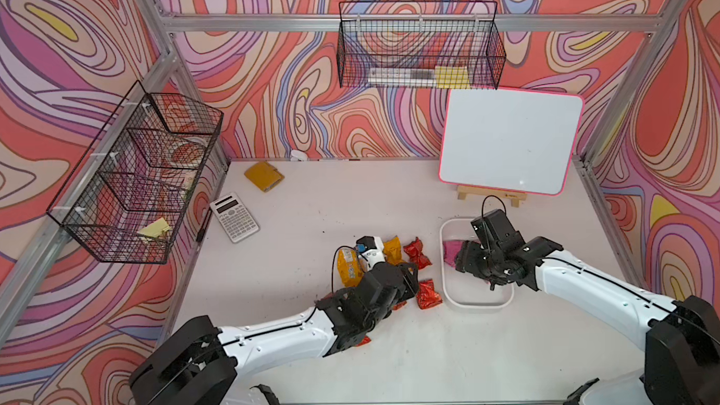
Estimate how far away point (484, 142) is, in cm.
102.5
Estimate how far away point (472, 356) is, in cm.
84.1
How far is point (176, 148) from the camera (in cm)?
88.1
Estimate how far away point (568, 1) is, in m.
0.905
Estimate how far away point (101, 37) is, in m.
0.745
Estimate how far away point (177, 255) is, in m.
1.001
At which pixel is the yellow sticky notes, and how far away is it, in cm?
(448, 76), 83.6 cm
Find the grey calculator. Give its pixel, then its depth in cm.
(233, 216), 106.8 cm
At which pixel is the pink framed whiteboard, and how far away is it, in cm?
(510, 140), 102.7 cm
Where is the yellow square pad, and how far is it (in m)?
(265, 176), 1.180 m
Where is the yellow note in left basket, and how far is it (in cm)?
(158, 228), 72.5 cm
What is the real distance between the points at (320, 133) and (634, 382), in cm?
97.4
